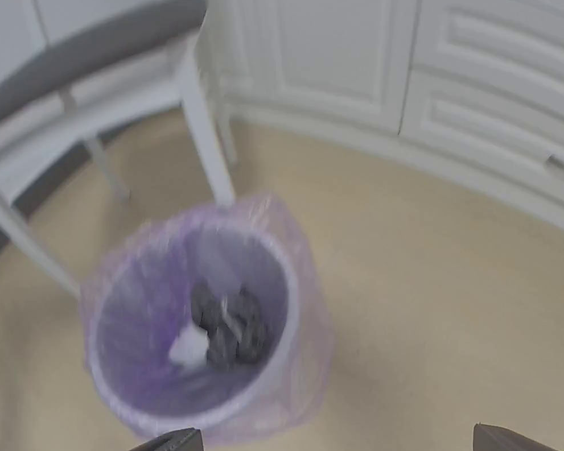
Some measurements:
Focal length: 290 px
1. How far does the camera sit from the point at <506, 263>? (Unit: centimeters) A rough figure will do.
It's 51 cm away.
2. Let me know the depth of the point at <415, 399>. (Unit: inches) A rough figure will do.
About 15 in from the camera.
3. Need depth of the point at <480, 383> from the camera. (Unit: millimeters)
Somewhere near 365 mm.
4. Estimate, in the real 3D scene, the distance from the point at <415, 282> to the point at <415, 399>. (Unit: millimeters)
Approximately 221 mm.
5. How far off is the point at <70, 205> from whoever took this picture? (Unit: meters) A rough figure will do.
Around 0.88 m.
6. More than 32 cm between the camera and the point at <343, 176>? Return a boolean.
True
